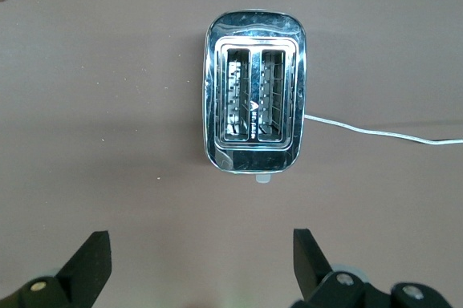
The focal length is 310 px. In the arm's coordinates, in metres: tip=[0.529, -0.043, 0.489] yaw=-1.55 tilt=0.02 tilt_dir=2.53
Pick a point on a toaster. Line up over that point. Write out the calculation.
Toaster: pixel (253, 101)
Spot straight below the gripper: (216, 134)
Offset right in the image ≈ 0.058 m
Offset up in the image ≈ 0.049 m
Image right, in the arm's axes = (cos(yaw), sin(yaw)) = (cos(-1.55), sin(-1.55)) = (0.021, -1.000)
Image up, in the arm's axes = (-sin(yaw), cos(yaw)) = (1.000, 0.021)
Move = offset right * image right + offset up * image up = 0.058 * (0.021, -1.000) + 0.049 * (1.000, 0.021) = (0.050, -0.057) m
New position = tip + move = (0.529, -0.043) + (0.050, -0.057) = (0.579, -0.100) m
Distance to move = sqrt(0.050^2 + (-0.057)^2) = 0.076 m
Lined up before the move (within 0.02 m)? 0.076 >= 0.02, so no
